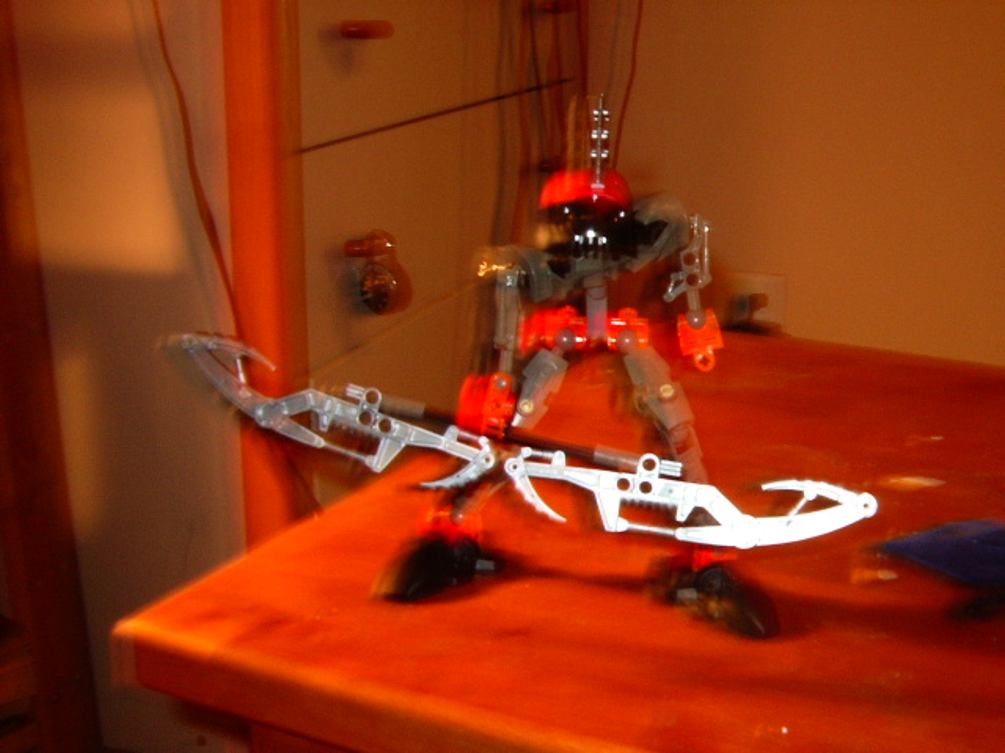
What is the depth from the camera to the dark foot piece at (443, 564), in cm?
61.5
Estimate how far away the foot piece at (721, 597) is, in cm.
59.1
